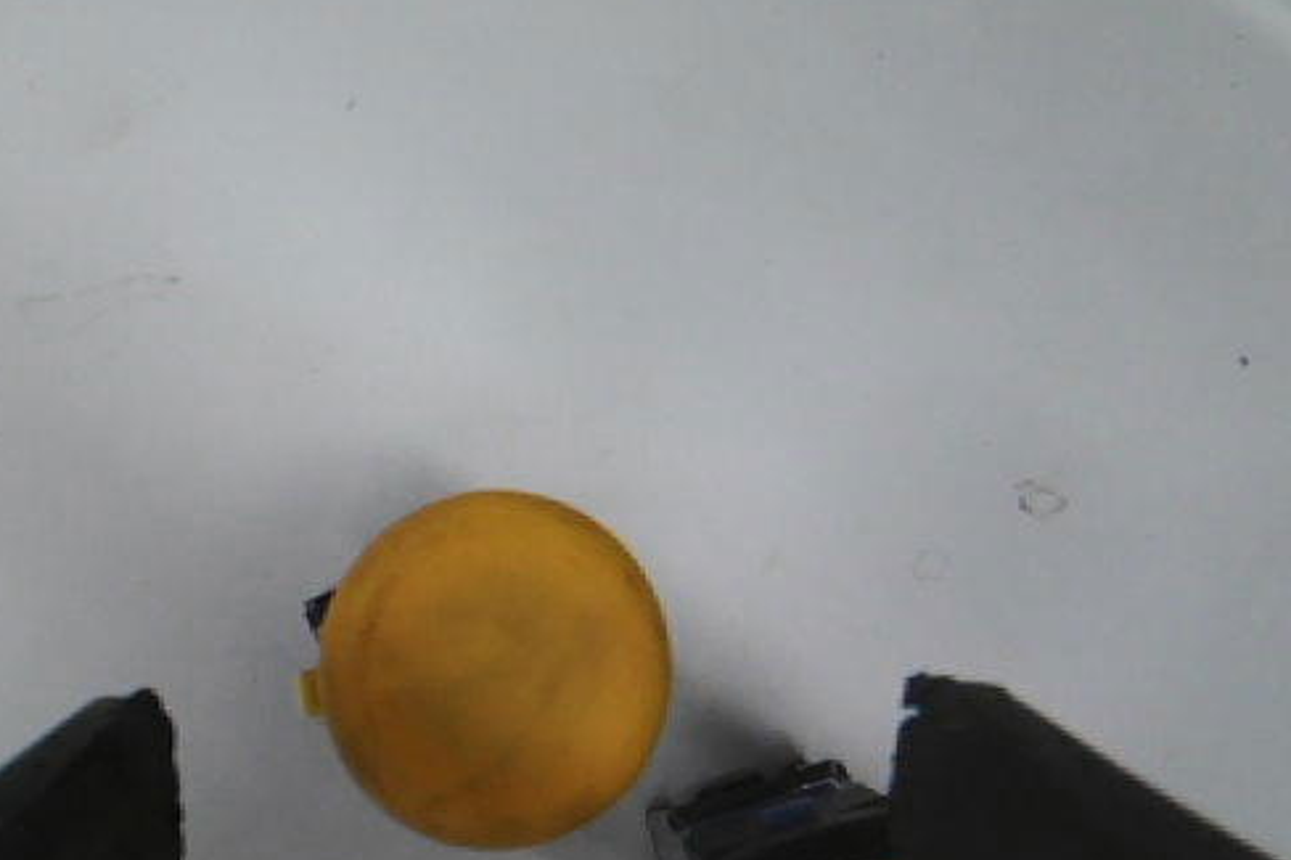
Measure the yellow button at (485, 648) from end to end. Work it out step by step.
Physical span ~ 3.8 cm
Edges: (417, 511), (574, 826)
Apparent span = sqrt((574 - 417)**2 + (826 - 511)**2) = 352 px
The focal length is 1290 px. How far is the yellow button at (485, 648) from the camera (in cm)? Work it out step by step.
Distance from the camera = focal length * physical span / apparent span = 1290 * 3.8 / 352 = 13.9 cm
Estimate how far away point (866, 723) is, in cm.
22.1
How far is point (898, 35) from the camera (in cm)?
23.4
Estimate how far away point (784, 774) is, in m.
0.202
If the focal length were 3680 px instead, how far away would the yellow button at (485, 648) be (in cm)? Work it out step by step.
Distance from the camera = focal length * physical span / apparent span = 3680 * 3.8 / 352 = 39.7 cm
